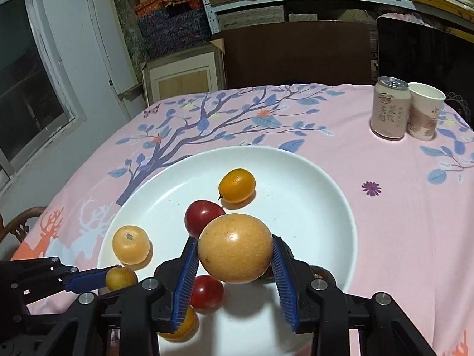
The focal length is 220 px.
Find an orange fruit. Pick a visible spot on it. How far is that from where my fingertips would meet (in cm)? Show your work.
Where the fingertips would meet: at (237, 248), depth ≈ 12.9 cm
Orange fruit: at (237, 186), depth ≈ 23.0 cm
Forward = object depth - fingertip depth = 23.0 - 12.9 = 10.1 cm
Right of the fingertips ≈ 0.1 cm
Down from the fingertips ≈ -3.8 cm
Total distance = √(forward² + right² + down²) = √(10.1² + 0.1² + (-3.8)²) = 10.8 cm
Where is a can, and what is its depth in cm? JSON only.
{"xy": [392, 95], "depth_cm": 24.1}
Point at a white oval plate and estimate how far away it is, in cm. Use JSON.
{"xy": [247, 336], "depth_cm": 14.2}
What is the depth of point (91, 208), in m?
0.305
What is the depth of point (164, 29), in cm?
119.4
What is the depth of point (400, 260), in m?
0.157
